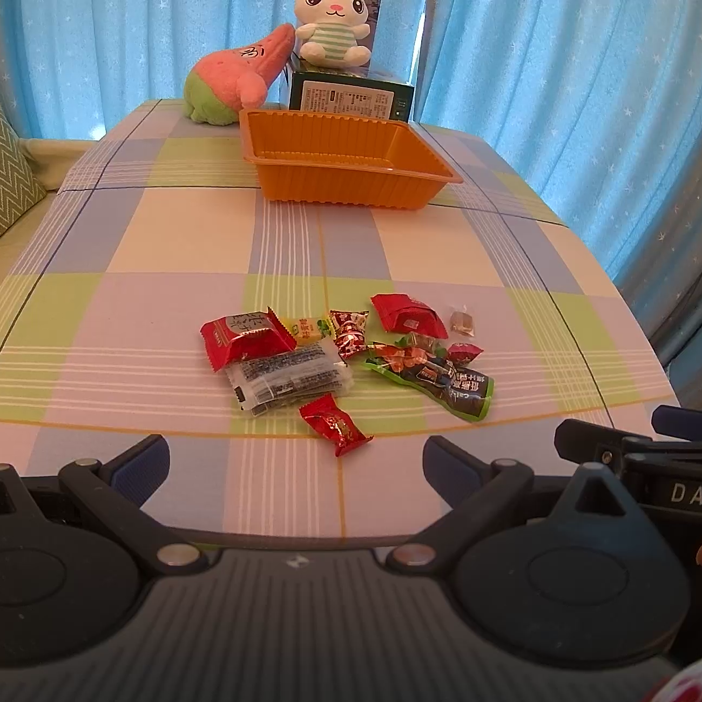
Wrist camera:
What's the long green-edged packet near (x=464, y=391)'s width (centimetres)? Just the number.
3.1

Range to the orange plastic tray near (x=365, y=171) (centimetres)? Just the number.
42.7

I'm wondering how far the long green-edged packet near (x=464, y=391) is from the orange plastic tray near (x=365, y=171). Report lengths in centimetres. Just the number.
27.1

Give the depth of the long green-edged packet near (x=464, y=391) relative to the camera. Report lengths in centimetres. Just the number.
29.9

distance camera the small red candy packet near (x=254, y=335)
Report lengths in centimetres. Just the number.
29.9

